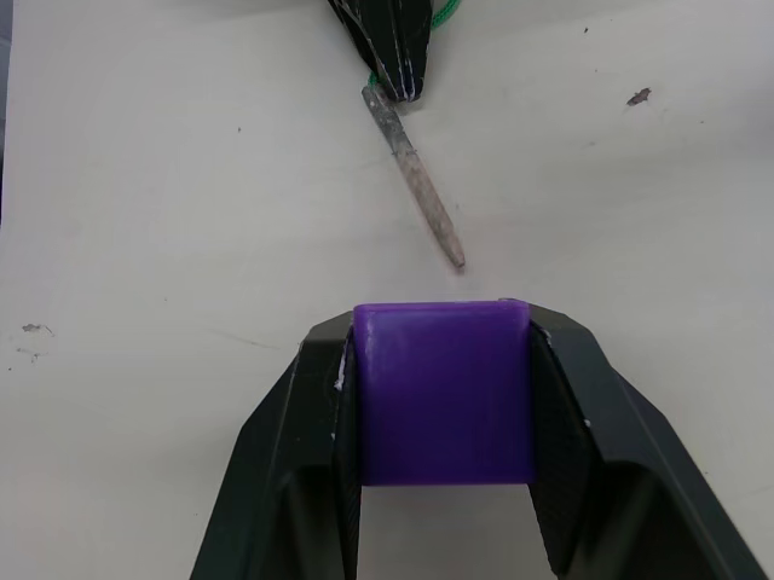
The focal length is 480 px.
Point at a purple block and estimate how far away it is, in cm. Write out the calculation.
Pixel: (442, 367)
Endpoints: (441, 304), (446, 484)
Span in pixels = sqrt((446 - 441)**2 + (484 - 304)**2) = 180 px
Actual span ~ 2.9 cm
Depth = focal length * actual span / span in pixels = 480 * 2.9 / 180 = 7.7 cm
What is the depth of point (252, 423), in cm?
6.5
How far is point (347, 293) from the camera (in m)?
0.107
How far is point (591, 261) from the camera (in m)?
0.106
